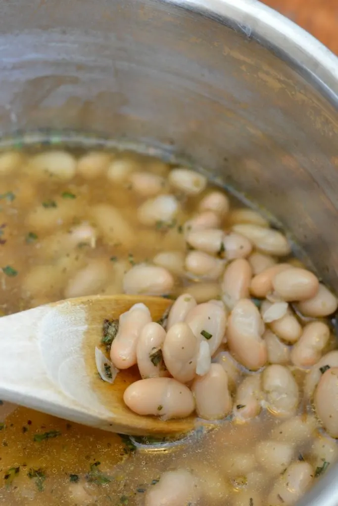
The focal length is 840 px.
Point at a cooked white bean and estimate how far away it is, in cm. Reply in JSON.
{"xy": [247, 335], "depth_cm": 17.8}
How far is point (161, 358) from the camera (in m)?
0.173
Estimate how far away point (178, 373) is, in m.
0.171
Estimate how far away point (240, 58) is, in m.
0.181
